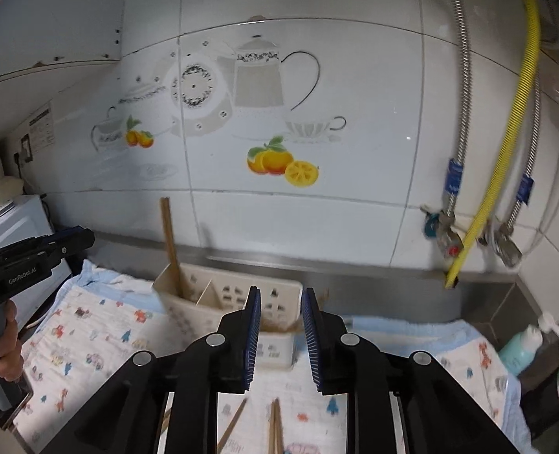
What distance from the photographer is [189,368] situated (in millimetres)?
61

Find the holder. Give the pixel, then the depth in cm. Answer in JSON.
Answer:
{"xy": [232, 295], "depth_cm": 33.1}

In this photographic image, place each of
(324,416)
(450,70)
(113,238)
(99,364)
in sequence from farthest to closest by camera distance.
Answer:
(113,238)
(99,364)
(324,416)
(450,70)

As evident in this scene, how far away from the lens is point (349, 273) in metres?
0.368

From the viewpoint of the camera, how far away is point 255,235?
390 mm

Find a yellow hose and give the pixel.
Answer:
(511,132)

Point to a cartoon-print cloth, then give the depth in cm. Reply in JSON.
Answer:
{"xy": [95, 336], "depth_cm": 33.8}

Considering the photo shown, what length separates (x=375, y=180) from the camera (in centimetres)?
30.8

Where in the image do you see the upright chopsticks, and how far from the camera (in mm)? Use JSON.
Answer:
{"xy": [171, 242], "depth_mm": 317}

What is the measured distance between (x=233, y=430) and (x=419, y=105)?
493 millimetres

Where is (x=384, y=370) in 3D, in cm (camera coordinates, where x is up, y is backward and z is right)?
(-4.4, -6.0, 3.2)

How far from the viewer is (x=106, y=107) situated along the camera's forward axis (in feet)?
1.029

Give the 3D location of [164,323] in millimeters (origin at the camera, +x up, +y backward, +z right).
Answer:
(-181, -395, -218)

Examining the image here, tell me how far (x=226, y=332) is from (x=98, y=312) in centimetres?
50.5

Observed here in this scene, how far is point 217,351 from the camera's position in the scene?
7.1 centimetres

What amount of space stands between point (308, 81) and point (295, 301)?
280 millimetres

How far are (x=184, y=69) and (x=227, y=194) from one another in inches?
8.10

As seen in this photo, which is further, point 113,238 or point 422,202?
point 113,238

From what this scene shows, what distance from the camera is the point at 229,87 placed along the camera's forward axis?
0.280 metres

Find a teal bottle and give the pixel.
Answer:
(519, 350)

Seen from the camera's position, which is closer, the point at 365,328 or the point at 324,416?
the point at 324,416

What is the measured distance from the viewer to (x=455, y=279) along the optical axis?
333 mm
